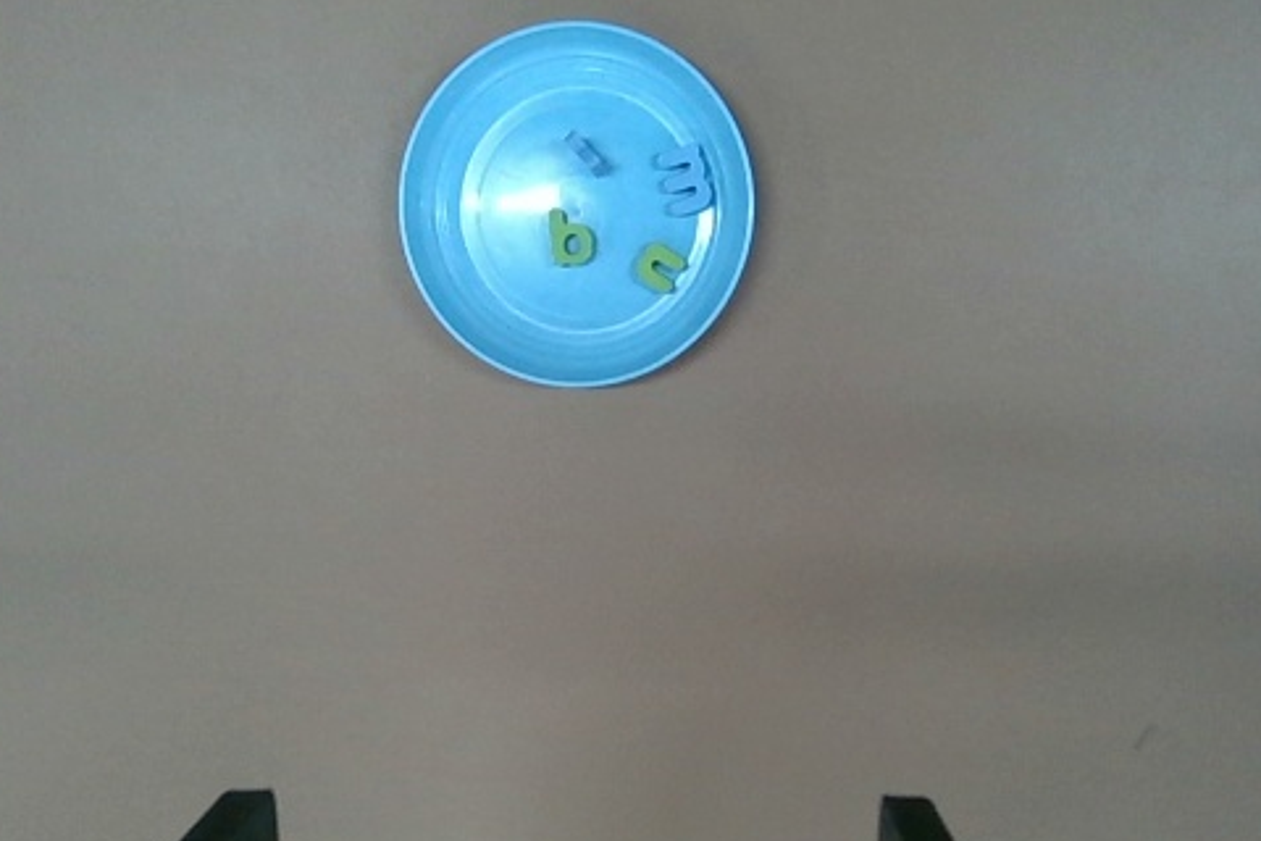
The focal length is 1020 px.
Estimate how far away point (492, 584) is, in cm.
63.4
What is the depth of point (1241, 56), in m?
0.56
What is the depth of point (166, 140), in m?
0.59
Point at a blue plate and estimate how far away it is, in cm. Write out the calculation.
Position in the image: (576, 193)
Edges: (576, 22), (576, 385)
Span in pixels = 385 - 22 = 363 px
Physical span ~ 19.9 cm
Depth = focal length * physical span / span in pixels = 1020 * 19.9 / 363 = 55.9 cm
